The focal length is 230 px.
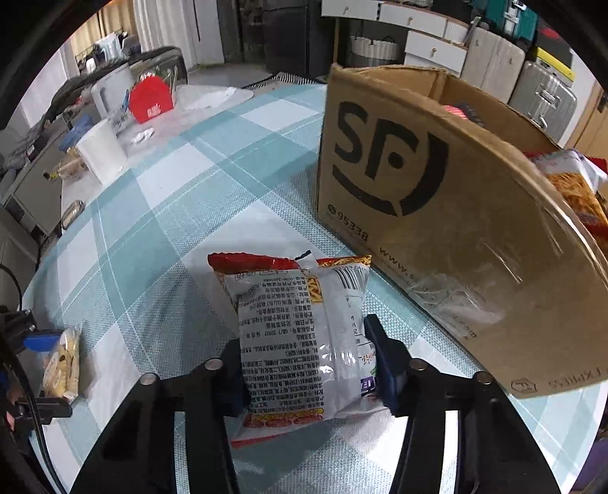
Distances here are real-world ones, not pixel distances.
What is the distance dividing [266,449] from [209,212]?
0.182 meters

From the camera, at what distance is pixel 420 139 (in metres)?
0.081

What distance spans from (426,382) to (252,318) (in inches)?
2.80

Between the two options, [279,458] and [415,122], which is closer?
[415,122]

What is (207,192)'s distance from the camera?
7.60 inches

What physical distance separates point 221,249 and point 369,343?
124 mm

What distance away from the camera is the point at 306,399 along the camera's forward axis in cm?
8.0

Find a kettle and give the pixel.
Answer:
(110,87)

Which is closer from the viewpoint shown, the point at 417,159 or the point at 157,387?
the point at 157,387

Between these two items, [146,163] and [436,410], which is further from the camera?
[146,163]

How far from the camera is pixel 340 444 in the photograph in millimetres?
105

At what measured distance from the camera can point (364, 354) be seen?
89 millimetres

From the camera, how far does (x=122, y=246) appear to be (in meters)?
0.165

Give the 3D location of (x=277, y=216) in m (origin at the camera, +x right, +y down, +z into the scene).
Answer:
(-0.029, -0.037, 0.178)

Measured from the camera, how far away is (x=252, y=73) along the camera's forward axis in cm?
170.6

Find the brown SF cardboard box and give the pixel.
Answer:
(456, 228)

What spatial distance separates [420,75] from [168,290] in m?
0.254

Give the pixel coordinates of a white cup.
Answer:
(103, 152)

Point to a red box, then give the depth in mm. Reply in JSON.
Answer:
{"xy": [150, 101], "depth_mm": 454}

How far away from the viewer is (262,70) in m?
1.728

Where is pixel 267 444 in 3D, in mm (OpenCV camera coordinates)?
(-28, 107, 105)

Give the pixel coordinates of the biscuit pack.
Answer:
[63,365]
